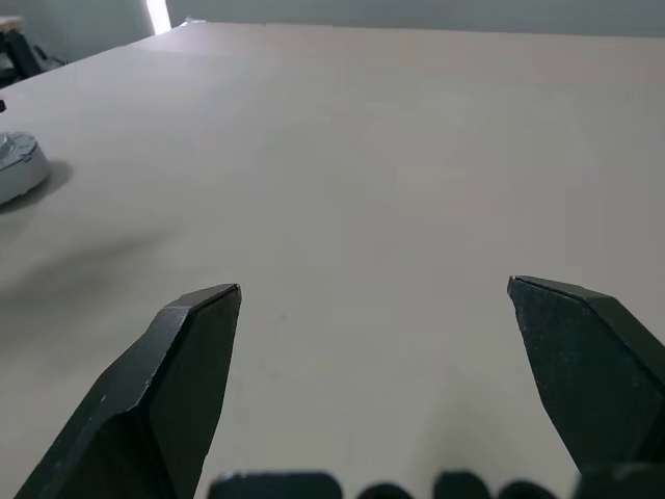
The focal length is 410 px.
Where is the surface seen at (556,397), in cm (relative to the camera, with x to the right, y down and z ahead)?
(4.7, 3.1, 8.4)

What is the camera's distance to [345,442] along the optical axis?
0.162 m

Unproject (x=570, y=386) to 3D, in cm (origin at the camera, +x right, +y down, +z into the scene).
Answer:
(4.8, 2.7, 7.9)

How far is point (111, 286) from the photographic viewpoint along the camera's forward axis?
0.257 m

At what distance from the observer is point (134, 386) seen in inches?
2.38

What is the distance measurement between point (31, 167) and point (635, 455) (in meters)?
0.435

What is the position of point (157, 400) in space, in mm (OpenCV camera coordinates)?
(-25, 23, 61)

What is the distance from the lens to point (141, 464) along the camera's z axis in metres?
0.061

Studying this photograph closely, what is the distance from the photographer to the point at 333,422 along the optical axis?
0.169 metres

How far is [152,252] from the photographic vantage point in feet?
0.923

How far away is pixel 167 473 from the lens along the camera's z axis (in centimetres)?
6.3

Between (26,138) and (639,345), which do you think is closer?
(639,345)

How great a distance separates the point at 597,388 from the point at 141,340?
8.0 centimetres

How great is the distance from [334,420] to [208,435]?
0.332ft

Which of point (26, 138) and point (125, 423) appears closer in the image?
point (125, 423)

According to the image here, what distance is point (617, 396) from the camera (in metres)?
0.067

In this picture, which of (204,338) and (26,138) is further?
(26,138)

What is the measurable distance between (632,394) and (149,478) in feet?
0.251

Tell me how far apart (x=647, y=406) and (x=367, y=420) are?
0.387 ft

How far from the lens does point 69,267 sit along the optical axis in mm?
276

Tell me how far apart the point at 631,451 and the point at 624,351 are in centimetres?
1.5

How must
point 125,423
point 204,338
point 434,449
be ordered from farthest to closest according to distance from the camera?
point 434,449
point 204,338
point 125,423

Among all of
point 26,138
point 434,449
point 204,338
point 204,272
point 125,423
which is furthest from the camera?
point 26,138
